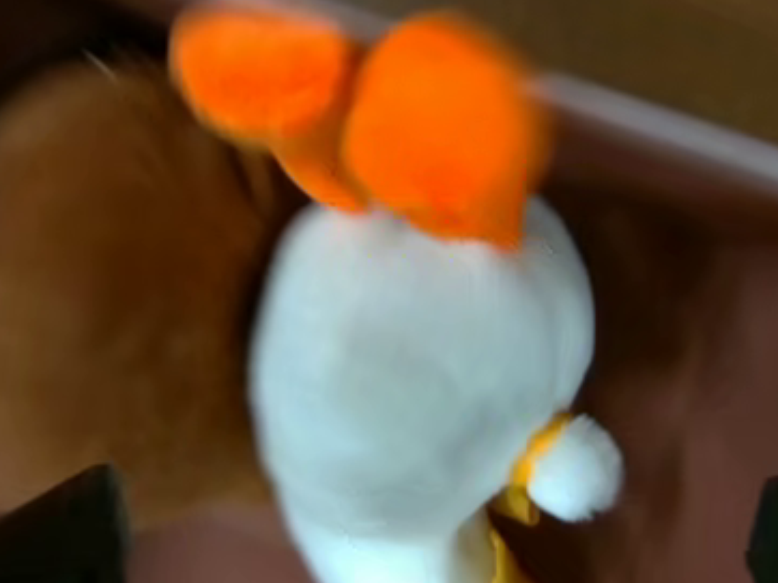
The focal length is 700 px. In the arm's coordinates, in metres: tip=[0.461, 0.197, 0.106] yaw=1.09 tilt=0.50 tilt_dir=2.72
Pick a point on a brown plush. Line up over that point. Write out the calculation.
Brown plush: at (67, 338)
Where the gripper would land: (458, 442)
Gap right in the picture ≈ -0.077 m
Gap up in the picture ≈ 0.020 m
Picture right, in the arm's axes = (cos(yaw), sin(yaw)) = (cos(1.09), sin(1.09)) = (0.462, 0.887)
Picture up, in the arm's axes = (-sin(yaw), cos(yaw)) = (-0.887, 0.462)
Move = gap right × picture right + gap up × picture up = -0.077 × (0.462, 0.887) + 0.020 × (-0.887, 0.462) = (-0.053, -0.059) m
Goal = tip + move = (0.461, 0.197) + (-0.053, -0.059) = (0.408, 0.138) m
Length of the move = √((-0.053)² + (-0.059)²) = 0.079 m
Lined up to begin with (within 0.02 m)? 0.079 ≥ 0.02, so no
